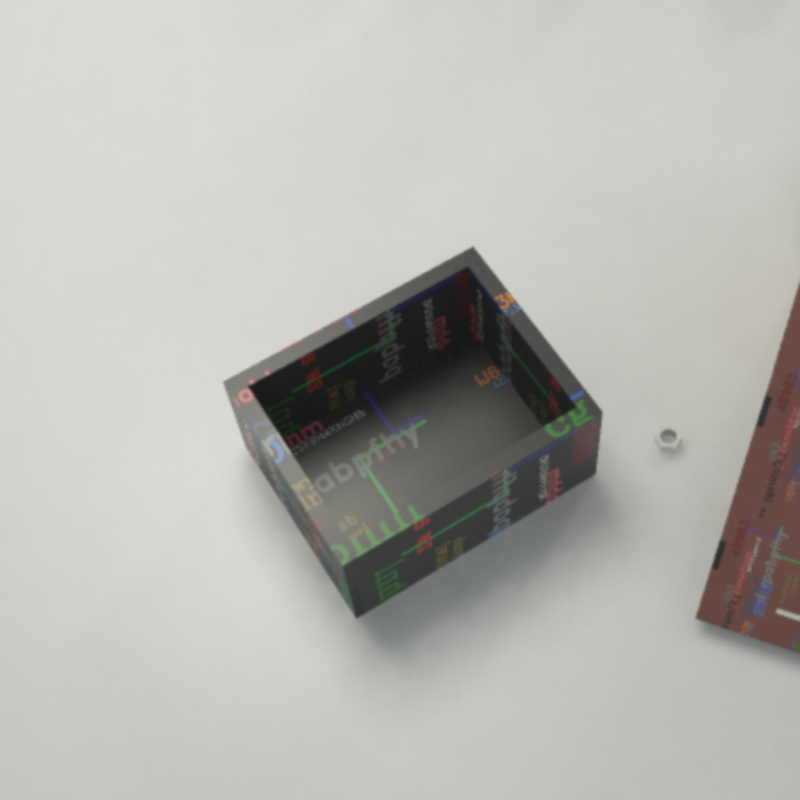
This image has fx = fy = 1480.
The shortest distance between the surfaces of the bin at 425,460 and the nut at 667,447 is 29 mm.
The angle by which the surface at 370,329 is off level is 89°.
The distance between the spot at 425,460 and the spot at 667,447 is 99 mm.
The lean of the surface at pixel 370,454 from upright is 90°.
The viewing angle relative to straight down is 29°.
